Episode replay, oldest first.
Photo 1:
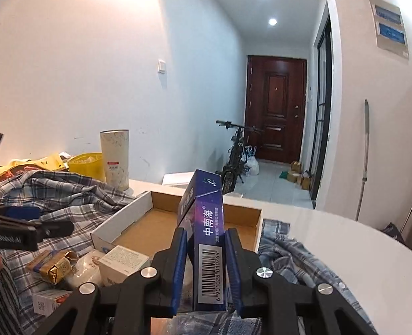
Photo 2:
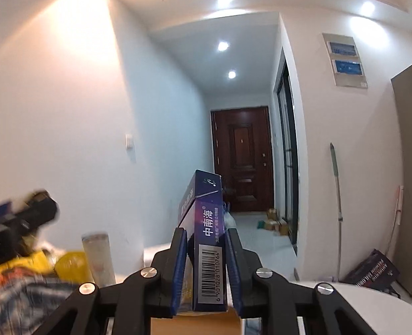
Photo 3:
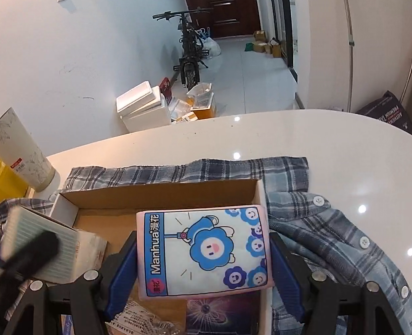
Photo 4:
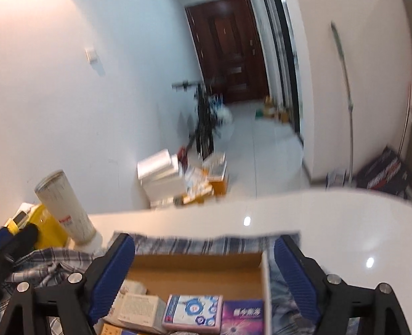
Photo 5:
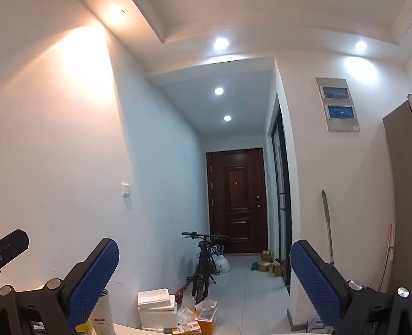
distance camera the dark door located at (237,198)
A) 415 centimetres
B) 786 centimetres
A) 415 centimetres
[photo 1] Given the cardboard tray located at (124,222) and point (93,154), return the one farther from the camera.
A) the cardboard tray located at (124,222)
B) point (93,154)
B) point (93,154)
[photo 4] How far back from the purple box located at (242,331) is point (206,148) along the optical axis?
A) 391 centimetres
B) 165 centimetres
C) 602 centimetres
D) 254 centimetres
B) 165 centimetres
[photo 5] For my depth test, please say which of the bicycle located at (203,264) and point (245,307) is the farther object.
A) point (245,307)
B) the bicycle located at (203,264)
B) the bicycle located at (203,264)
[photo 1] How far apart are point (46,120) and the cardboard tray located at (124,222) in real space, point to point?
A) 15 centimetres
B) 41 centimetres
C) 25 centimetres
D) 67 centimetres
D) 67 centimetres
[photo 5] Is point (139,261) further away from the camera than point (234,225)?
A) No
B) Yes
A) No
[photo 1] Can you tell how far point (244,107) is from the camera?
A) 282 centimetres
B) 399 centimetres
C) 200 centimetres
B) 399 centimetres
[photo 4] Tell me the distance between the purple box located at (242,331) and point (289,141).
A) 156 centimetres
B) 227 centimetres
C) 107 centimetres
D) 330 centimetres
B) 227 centimetres
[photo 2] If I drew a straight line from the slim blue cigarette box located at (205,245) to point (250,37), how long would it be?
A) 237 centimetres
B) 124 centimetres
A) 237 centimetres
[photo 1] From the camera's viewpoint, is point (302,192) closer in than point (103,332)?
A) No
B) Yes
A) No
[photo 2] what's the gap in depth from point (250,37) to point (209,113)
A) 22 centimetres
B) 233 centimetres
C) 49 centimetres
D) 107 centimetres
B) 233 centimetres
